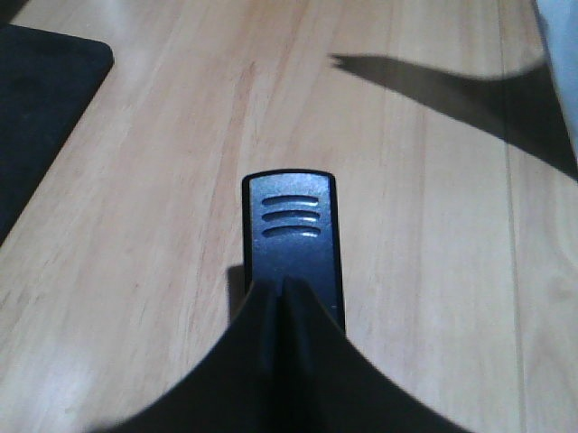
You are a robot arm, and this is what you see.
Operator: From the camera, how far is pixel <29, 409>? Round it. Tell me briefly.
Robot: Approximately 20 cm.
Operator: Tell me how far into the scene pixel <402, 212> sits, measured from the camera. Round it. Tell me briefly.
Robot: Roughly 25 cm from the viewpoint.
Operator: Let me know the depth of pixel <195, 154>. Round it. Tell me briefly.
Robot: Somewhere near 27 cm.
